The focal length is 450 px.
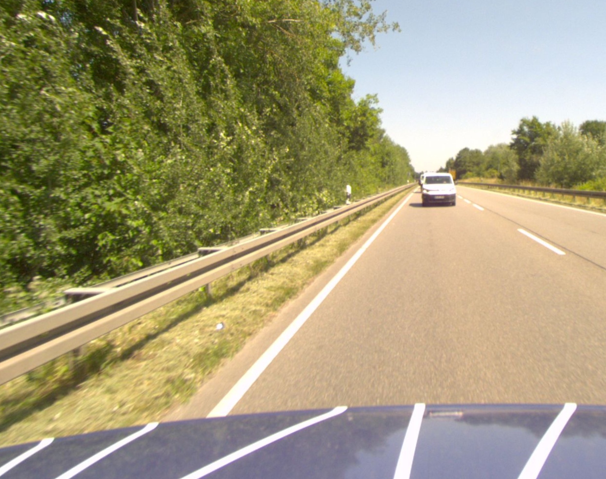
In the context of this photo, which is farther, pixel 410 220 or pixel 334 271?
pixel 410 220

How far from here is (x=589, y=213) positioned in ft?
51.6

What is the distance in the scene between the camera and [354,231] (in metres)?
13.6

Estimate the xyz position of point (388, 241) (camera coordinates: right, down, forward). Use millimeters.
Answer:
(2294, 78, 11456)

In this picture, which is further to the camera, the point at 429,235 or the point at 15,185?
the point at 429,235

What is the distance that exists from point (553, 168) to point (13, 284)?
4182 cm

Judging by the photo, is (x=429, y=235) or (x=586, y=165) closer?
(x=429, y=235)

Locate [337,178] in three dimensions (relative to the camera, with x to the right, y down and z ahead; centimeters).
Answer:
(166, -263, 1933)

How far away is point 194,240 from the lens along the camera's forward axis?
389 inches

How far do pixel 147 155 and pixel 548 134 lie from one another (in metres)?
49.3

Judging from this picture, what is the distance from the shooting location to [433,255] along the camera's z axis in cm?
911

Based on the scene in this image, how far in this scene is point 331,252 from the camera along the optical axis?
9923mm

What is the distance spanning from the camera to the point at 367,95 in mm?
32515

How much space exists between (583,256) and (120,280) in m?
8.03

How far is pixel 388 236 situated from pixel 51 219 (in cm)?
783

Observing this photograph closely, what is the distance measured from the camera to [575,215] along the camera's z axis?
15260 mm

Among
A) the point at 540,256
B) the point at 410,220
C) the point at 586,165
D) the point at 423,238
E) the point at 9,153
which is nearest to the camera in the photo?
the point at 9,153

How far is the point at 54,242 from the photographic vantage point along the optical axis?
24.2 feet

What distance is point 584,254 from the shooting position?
8.02 meters

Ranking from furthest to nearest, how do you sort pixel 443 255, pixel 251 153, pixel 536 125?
pixel 536 125, pixel 251 153, pixel 443 255

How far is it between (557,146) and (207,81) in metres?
41.5

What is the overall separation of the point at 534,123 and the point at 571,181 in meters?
12.0

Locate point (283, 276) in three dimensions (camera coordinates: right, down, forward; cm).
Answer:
(-20, 58, 771)
